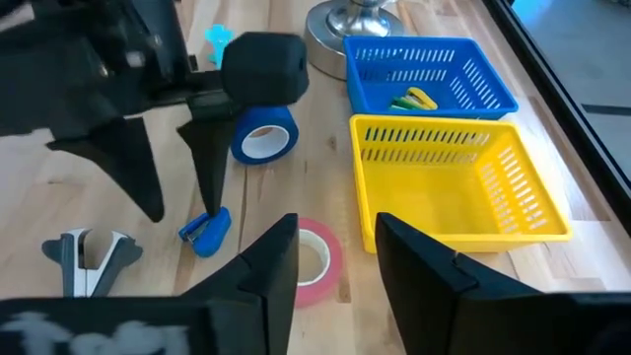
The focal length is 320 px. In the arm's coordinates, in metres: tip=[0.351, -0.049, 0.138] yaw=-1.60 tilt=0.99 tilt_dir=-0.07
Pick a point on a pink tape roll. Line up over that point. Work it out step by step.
Pink tape roll: at (316, 236)
Where the gripper would land: (315, 326)
Offset right in the picture ≈ -0.002 m
Offset up in the picture ≈ 0.058 m
Picture right, in the arm's axes = (cos(yaw), sin(yaw)) = (cos(-1.60), sin(-1.60)) = (-0.029, -1.000)
Picture up, in the arm's axes = (-sin(yaw), cos(yaw)) = (1.000, -0.029)
Move = offset right * picture right + offset up * picture up = -0.002 * (-0.029, -1.000) + 0.058 * (1.000, -0.029) = (0.058, 0.000) m
New position = tip + move = (0.351, -0.049) + (0.058, 0.000) = (0.409, -0.049) m
Distance to move = sqrt(0.058^2 + 0.000^2) = 0.058 m
Already lined up (within 0.02 m)? 0.058 >= 0.02, so no
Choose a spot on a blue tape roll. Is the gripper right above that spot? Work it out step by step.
Blue tape roll: at (257, 149)
Where the gripper would land: (315, 326)
Offset right in the picture ≈ -0.054 m
Offset up in the picture ≈ 0.143 m
Picture right, in the arm's axes = (cos(yaw), sin(yaw)) = (cos(-1.60), sin(-1.60)) = (-0.029, -1.000)
Picture up, in the arm's axes = (-sin(yaw), cos(yaw)) = (1.000, -0.029)
Move = offset right * picture right + offset up * picture up = -0.054 * (-0.029, -1.000) + 0.143 * (1.000, -0.029) = (0.145, 0.050) m
New position = tip + move = (0.351, -0.049) + (0.145, 0.050) = (0.496, 0.001) m
Distance to move = sqrt(0.145^2 + 0.050^2) = 0.153 m
Lined up (within 0.02 m)? 0.153 >= 0.02, so no
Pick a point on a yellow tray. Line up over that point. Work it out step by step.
Yellow tray: at (446, 173)
Where the gripper would land: (315, 326)
Offset right in the picture ≈ 0.128 m
Offset up in the picture ≈ 0.142 m
Picture right, in the arm's axes = (cos(yaw), sin(yaw)) = (cos(-1.60), sin(-1.60)) = (-0.029, -1.000)
Picture up, in the arm's axes = (-sin(yaw), cos(yaw)) = (1.000, -0.029)
Move = offset right * picture right + offset up * picture up = 0.128 * (-0.029, -1.000) + 0.142 * (1.000, -0.029) = (0.138, -0.132) m
New position = tip + move = (0.351, -0.049) + (0.138, -0.132) = (0.489, -0.181) m
Distance to move = sqrt(0.138^2 + (-0.132)^2) = 0.191 m
Already lined up (within 0.02 m)? 0.191 >= 0.02, so no
